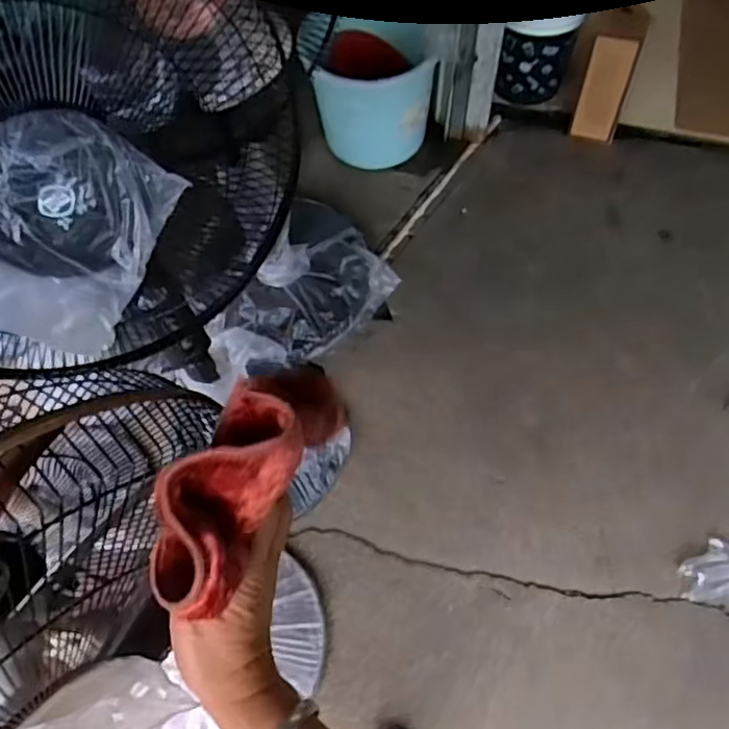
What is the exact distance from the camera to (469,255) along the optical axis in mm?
1518

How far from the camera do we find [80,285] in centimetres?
50.8

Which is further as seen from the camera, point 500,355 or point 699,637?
point 500,355

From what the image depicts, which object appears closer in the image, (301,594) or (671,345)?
(301,594)

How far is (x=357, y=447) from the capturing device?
1369 mm

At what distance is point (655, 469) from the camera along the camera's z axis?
4.469ft

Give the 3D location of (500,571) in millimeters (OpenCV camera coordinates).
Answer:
(262, 398, 1251)

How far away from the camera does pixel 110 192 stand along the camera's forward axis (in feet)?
1.58

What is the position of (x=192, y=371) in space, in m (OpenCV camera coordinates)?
(-0.259, 0.010, 0.975)

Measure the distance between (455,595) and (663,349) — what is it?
659 millimetres

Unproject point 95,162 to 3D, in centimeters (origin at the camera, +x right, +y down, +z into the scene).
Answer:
(-19.2, -14.4, 46.4)

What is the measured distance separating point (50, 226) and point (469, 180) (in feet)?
4.17

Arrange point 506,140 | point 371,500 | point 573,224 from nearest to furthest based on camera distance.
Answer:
point 371,500 < point 573,224 < point 506,140

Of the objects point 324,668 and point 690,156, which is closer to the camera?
point 324,668

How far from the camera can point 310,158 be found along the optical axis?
1.62 meters

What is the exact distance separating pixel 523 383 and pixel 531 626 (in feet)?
1.59

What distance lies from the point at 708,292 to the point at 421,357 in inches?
24.04

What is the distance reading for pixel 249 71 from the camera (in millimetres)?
875

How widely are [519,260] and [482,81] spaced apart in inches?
16.34

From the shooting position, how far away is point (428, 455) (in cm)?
135.0

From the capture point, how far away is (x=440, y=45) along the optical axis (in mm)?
1381

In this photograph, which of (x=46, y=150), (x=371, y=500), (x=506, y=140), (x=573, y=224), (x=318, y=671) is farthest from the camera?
(x=506, y=140)

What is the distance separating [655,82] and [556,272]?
704mm
